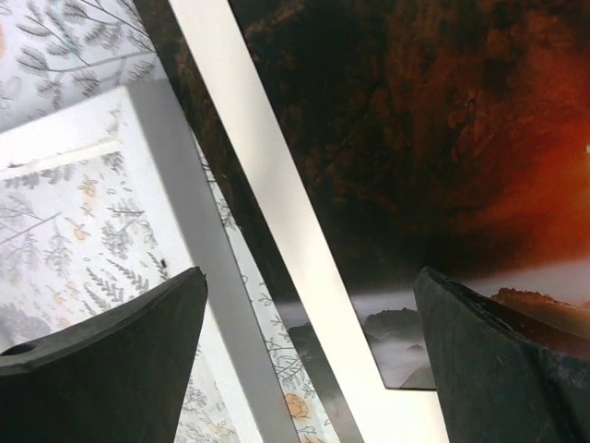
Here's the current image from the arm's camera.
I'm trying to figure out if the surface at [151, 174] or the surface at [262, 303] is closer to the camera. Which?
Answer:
the surface at [151, 174]
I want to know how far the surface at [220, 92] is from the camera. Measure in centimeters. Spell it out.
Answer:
sixteen centimetres
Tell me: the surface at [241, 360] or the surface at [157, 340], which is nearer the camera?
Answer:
the surface at [157, 340]
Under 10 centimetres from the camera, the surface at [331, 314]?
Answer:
nope
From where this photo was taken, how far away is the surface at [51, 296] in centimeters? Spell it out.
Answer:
thirty-two centimetres
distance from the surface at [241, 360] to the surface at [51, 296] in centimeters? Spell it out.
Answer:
twenty-one centimetres
